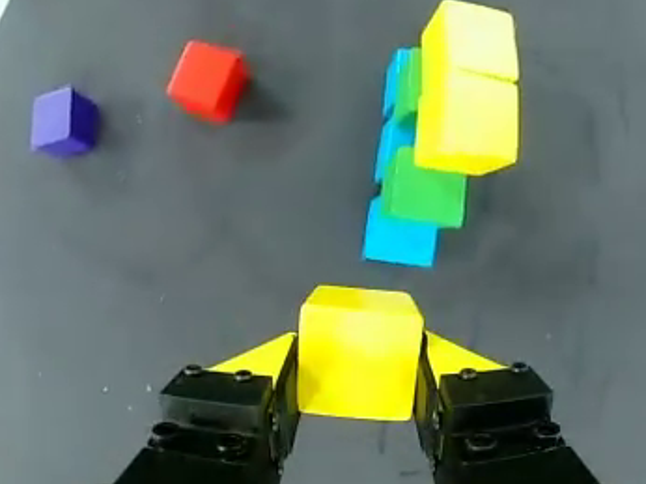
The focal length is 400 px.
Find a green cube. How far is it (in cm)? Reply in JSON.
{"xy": [430, 197], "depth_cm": 15.4}
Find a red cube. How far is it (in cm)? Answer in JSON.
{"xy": [211, 75], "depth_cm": 17.7}
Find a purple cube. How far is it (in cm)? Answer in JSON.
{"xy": [66, 118], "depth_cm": 16.2}
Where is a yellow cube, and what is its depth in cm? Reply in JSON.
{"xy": [355, 333], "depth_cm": 9.7}
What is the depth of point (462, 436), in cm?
6.8
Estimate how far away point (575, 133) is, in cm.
23.4
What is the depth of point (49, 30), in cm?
19.2
